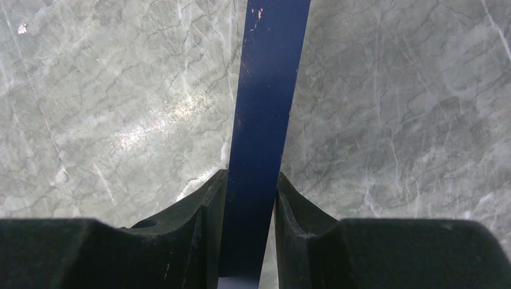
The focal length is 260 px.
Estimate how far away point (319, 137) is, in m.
0.145
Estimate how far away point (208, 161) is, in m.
0.154
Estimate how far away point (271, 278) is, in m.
0.177
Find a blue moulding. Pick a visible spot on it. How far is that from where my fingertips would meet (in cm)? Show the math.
Where the fingertips would meet: pixel (250, 176), depth ≈ 14.9 cm
Blue moulding: pixel (275, 22), depth ≈ 9.1 cm
Forward = object depth - fingertip depth = 9.1 - 14.9 = -5.8 cm
Right of the fingertips ≈ 1.1 cm
Down from the fingertips ≈ -6.1 cm
Straight-line distance = sqrt(forward^2 + right^2 + down^2) = sqrt((-5.8)^2 + 1.1^2 + (-6.1)^2) = 8.5 cm
